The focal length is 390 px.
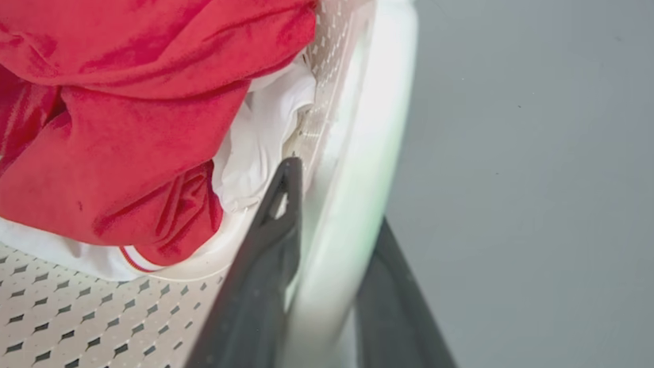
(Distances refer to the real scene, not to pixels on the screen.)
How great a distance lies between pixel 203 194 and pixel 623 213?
0.301 metres

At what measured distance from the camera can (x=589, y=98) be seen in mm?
299

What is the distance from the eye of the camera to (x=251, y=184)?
8.33 inches

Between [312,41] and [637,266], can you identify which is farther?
[637,266]

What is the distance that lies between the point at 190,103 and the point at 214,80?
17mm

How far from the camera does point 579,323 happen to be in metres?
0.307

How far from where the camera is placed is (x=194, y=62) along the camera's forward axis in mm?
173

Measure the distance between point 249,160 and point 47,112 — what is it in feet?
0.343

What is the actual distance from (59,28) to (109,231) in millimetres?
101

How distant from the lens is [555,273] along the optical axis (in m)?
0.306

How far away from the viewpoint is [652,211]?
0.301 m

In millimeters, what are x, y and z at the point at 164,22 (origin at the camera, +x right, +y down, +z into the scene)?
(-75, -74, 171)

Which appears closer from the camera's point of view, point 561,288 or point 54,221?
point 54,221

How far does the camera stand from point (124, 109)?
17.9 centimetres

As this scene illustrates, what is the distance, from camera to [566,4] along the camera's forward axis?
0.289 meters

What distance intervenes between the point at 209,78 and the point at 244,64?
17 millimetres

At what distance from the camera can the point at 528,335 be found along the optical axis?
1.008 ft

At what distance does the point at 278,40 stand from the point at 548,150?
227mm

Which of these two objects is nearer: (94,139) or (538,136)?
(94,139)

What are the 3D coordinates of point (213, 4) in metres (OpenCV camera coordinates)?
(-0.051, -0.081, 0.168)

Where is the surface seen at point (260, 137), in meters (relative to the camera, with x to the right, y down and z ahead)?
(-0.036, -0.026, 0.211)
